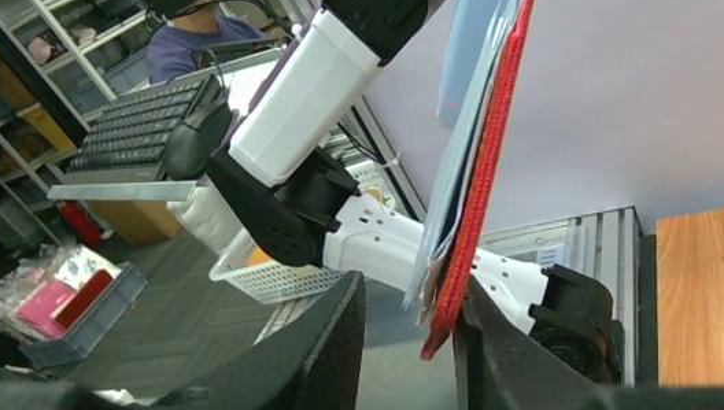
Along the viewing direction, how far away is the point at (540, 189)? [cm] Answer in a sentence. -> The camera is separated from the point at (540, 189) by 79.5 cm.
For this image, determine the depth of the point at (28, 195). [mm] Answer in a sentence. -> The point at (28, 195) lies at roughly 4495 mm from the camera.
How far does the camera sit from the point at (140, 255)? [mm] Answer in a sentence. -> The camera sees the point at (140, 255) at a depth of 4200 mm.
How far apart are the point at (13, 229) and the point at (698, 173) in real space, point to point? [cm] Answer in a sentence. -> The segment joining the point at (13, 229) and the point at (698, 173) has a length of 461.7 cm.
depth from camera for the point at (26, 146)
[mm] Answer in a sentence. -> The z-distance from the camera to the point at (26, 146) is 4414 mm.
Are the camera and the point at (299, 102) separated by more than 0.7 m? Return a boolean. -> False
